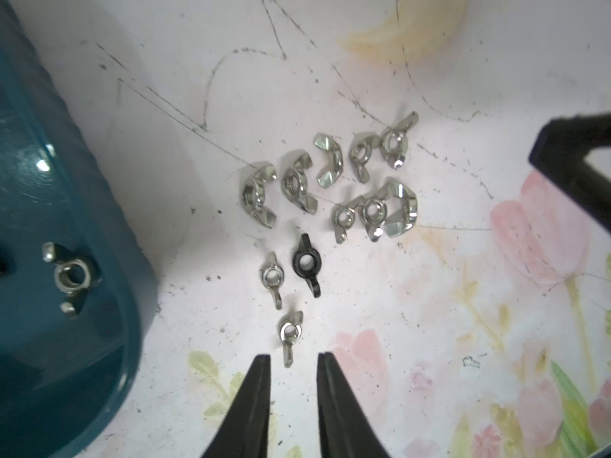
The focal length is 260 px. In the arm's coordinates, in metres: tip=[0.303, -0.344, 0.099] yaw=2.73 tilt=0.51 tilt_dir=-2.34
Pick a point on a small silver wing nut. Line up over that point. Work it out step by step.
Small silver wing nut: at (290, 337)
Where the gripper would land: (270, 303)
Gap right in the image ~ 0.013 m
Gap up in the image ~ -0.023 m
Image right, in the arm's axes = (cos(yaw), sin(yaw)) = (cos(2.73), sin(2.73)) = (-0.916, 0.400)
Image up, in the arm's axes = (-sin(yaw), cos(yaw)) = (-0.400, -0.916)
Move = gap right * image right + gap up * image up = 0.013 * (-0.916, 0.400) + (-0.023) * (-0.400, -0.916) = (-0.003, 0.026) m
New position = tip + move = (0.303, -0.344) + (-0.003, 0.026) = (0.300, -0.318) m
Distance to move = sqrt((-0.003)**2 + 0.026**2) = 0.026 m
Already lined up (within 0.02 m)? 0.026 >= 0.02, so no
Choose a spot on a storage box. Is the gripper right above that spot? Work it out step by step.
Storage box: at (12, 178)
Where the gripper would land: (270, 303)
Gap right in the image ~ -0.148 m
Gap up in the image ~ 0.076 m
Image right, in the arm's axes = (cos(yaw), sin(yaw)) = (cos(2.73), sin(2.73)) = (-0.916, 0.400)
Image up, in the arm's axes = (-sin(yaw), cos(yaw)) = (-0.400, -0.916)
Move = gap right * image right + gap up * image up = -0.148 * (-0.916, 0.400) + 0.076 * (-0.400, -0.916) = (0.105, -0.129) m
New position = tip + move = (0.303, -0.344) + (0.105, -0.129) = (0.408, -0.473) m
Distance to move = sqrt(0.105**2 + (-0.129)**2) = 0.166 m
Lined up (within 0.02 m)? 0.166 >= 0.02, so no
